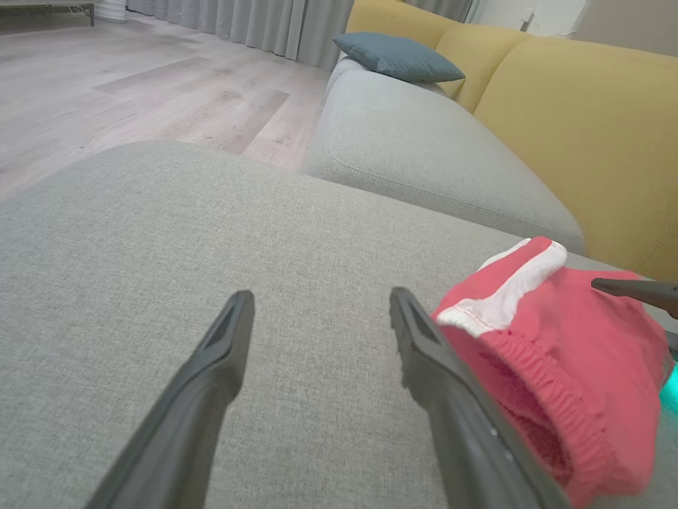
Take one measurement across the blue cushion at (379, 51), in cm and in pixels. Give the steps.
Actual size ≈ 66.2 cm
Opposite edges: (334, 38), (465, 77)
Size in the image = √((465 - 334)² + (77 - 38)²) = 137 px
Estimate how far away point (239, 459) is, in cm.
15.9
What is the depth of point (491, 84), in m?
1.382
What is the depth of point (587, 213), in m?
0.719
